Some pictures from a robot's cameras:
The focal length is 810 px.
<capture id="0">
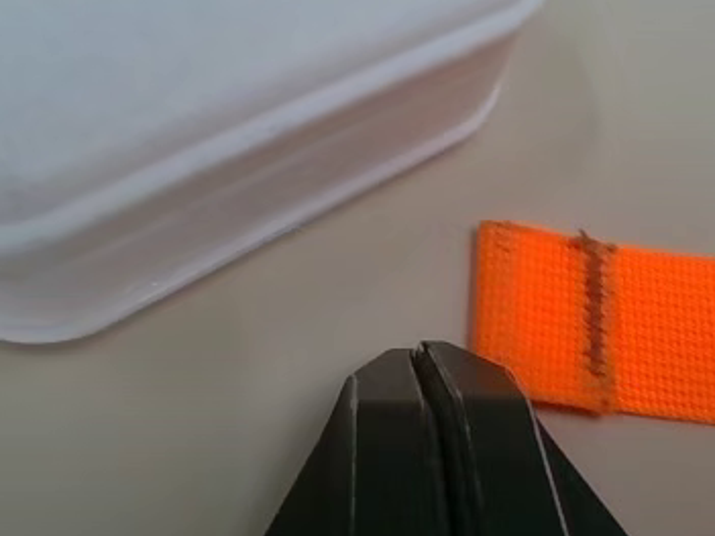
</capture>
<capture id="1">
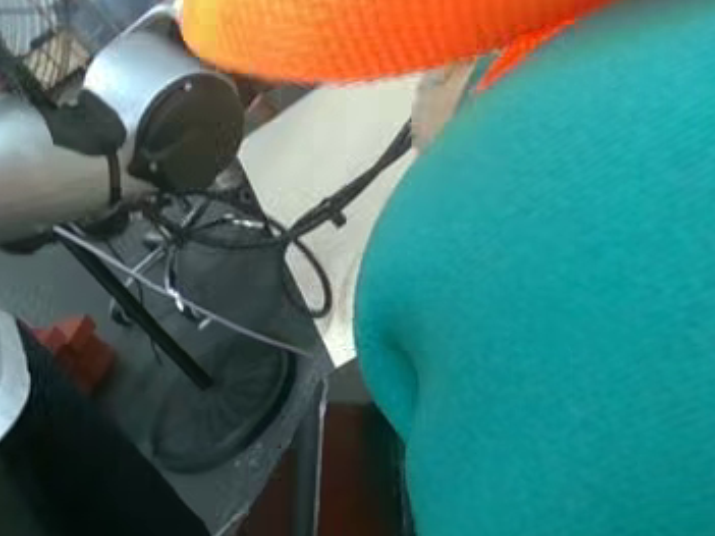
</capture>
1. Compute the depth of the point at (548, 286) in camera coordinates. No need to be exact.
roughly 2 inches
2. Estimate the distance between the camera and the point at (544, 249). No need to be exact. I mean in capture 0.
roughly 4 inches
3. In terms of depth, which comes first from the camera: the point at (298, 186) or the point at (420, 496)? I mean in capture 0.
the point at (420, 496)
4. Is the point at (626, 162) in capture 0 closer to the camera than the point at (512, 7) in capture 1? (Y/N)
N
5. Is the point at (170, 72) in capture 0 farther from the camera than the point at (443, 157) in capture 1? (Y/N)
Y
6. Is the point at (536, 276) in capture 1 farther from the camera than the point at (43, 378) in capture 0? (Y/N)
N
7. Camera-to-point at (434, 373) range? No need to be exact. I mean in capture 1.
roughly 2 inches
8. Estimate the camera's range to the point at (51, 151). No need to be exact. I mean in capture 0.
roughly 3 inches
